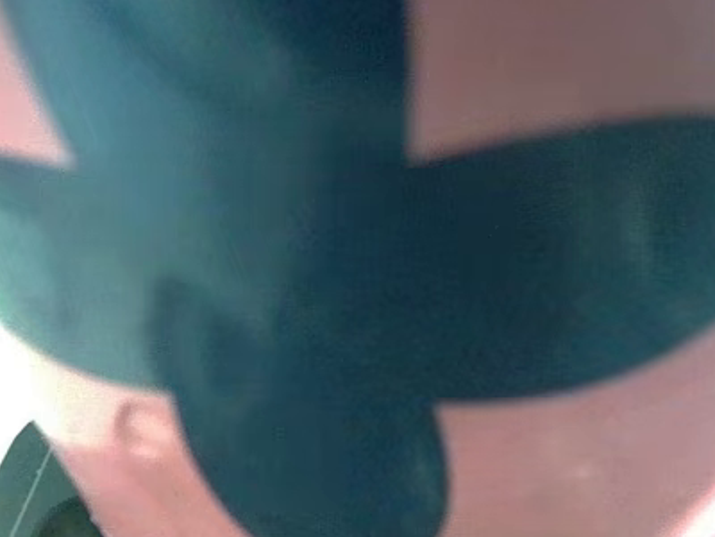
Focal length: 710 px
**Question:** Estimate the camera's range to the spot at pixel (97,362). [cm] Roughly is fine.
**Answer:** about 7 cm

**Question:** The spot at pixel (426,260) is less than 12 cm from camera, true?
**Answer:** yes

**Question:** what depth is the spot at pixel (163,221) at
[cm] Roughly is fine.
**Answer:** about 6 cm

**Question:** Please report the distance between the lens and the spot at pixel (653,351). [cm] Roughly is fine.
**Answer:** about 7 cm

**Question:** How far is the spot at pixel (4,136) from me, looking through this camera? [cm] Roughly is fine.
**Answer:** about 6 cm

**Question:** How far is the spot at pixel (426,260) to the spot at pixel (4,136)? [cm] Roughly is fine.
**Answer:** about 4 cm

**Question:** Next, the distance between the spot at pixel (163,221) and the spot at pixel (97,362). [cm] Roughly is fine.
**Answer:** about 2 cm

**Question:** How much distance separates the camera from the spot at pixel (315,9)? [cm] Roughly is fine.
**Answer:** about 5 cm

